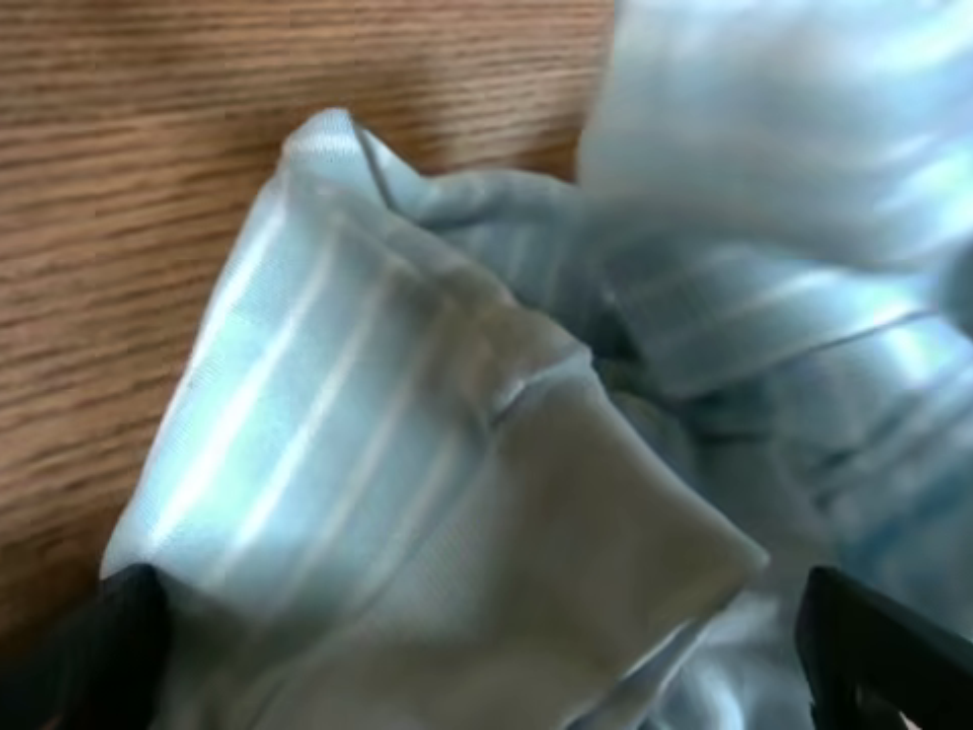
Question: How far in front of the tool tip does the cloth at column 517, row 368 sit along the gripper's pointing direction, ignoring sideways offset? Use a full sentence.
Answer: The forward distance from the fingertips along the approach axis to the cloth at column 517, row 368 is 1.0cm.

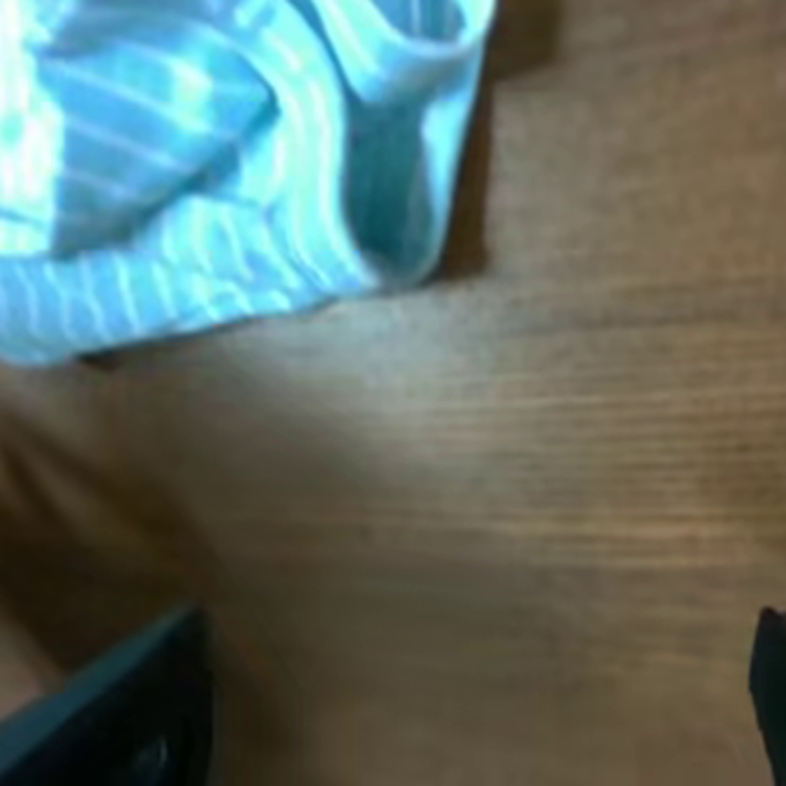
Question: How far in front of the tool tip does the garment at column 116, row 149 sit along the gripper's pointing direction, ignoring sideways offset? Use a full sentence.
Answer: The forward distance from the fingertips along the approach axis to the garment at column 116, row 149 is 10.3cm.

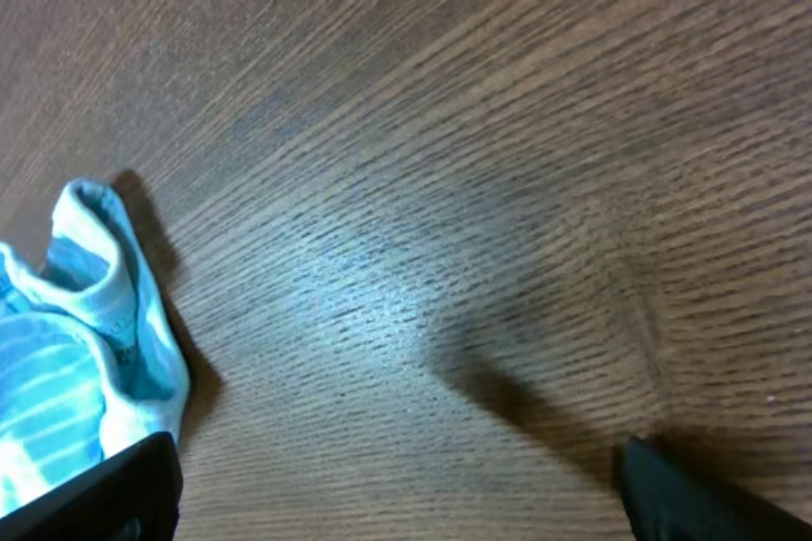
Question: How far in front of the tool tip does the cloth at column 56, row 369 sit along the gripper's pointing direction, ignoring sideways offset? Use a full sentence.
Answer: The forward distance from the fingertips along the approach axis to the cloth at column 56, row 369 is 8.1cm.

